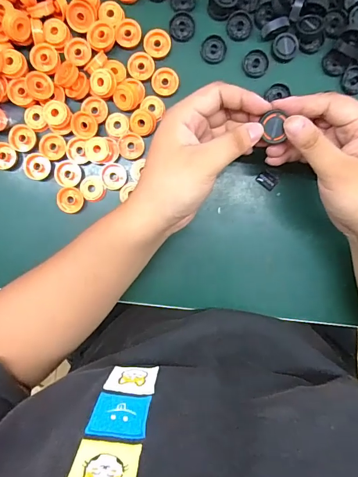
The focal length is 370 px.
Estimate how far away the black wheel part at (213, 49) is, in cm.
36.6
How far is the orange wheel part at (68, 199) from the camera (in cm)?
37.0
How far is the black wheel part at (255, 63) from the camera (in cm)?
37.2
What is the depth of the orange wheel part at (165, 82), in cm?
36.6
